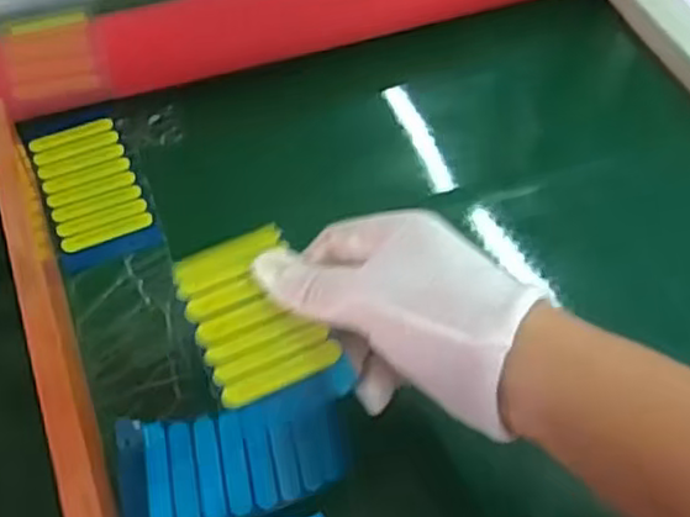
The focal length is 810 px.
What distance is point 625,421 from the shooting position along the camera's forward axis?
0.286m

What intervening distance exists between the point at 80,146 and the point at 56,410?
22.4 centimetres

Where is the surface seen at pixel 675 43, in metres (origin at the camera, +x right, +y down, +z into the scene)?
(0.225, -0.146, 0.552)

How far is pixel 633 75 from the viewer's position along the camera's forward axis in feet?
2.096

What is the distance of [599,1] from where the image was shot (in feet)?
1.987

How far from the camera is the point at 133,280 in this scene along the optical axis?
0.435 m

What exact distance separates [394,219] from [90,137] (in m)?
0.243

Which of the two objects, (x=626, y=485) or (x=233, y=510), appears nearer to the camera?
(x=626, y=485)

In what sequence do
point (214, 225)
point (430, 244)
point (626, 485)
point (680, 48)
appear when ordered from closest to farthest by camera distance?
point (626, 485), point (430, 244), point (214, 225), point (680, 48)

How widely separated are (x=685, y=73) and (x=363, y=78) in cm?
26.8

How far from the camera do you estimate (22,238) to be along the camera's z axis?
373mm

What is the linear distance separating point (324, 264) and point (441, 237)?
0.055 metres

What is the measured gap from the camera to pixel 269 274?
1.158 feet

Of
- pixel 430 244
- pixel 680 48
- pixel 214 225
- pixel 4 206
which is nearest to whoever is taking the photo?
pixel 430 244

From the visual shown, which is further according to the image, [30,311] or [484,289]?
[30,311]

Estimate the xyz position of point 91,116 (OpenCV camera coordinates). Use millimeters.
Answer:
(-159, -89, 508)

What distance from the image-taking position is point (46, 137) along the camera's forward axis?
498 mm

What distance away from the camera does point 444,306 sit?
29.9 cm

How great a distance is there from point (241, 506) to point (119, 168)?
0.743ft

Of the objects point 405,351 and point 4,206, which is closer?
point 405,351

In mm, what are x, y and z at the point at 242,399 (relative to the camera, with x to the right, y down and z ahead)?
(-42, 57, 326)

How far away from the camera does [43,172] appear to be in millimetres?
484

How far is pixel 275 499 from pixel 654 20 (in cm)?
42.2
